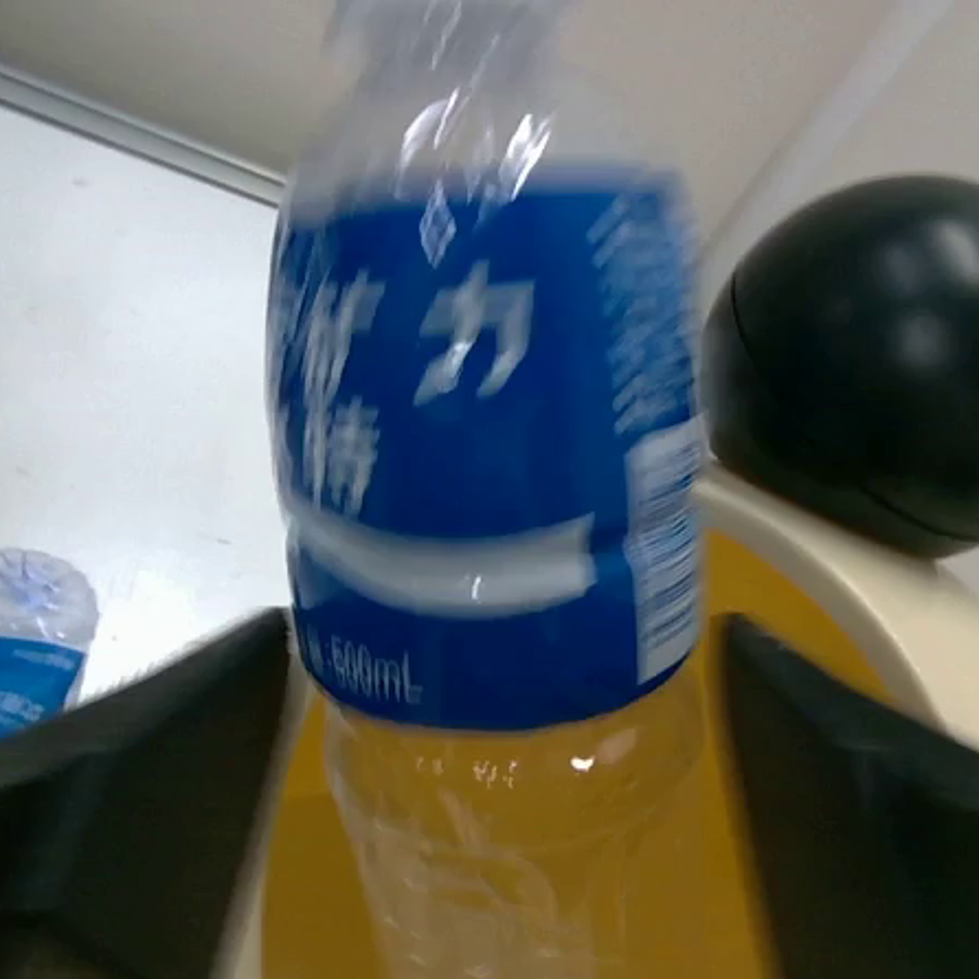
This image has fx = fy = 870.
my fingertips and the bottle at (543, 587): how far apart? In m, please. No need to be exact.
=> Measured from the fingertips, the bottle at (543, 587) is 0.04m away.
